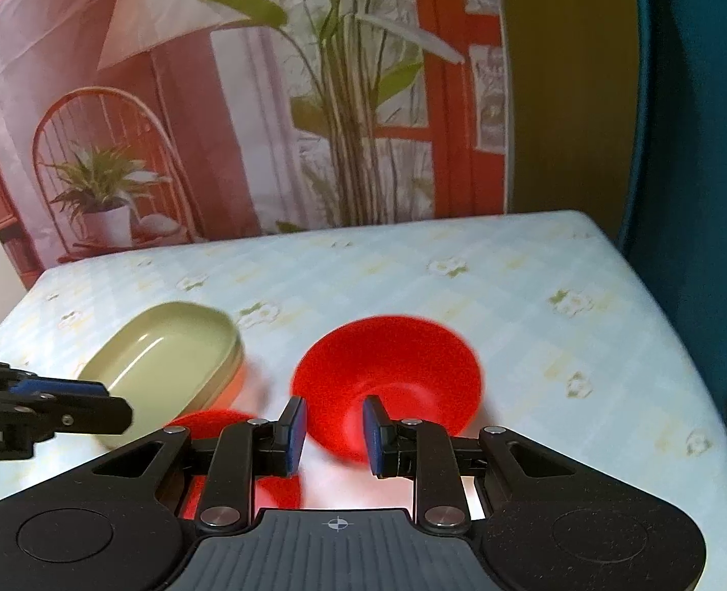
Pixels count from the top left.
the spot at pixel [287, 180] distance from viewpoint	554 mm
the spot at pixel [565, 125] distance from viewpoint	459 mm
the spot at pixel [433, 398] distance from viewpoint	255 mm
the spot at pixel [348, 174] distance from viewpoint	535 mm
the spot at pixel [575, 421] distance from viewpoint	232 mm
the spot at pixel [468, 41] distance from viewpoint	395 mm
